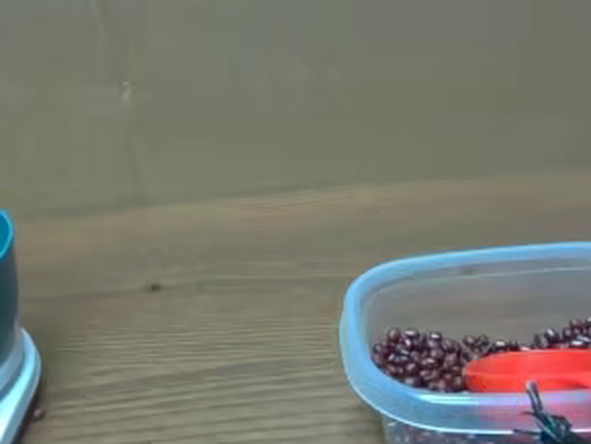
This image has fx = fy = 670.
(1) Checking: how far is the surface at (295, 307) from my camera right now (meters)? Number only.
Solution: 0.456
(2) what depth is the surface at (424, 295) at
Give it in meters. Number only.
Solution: 0.356
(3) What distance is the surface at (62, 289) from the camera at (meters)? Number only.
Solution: 0.507
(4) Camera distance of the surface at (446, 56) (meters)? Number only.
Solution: 0.586
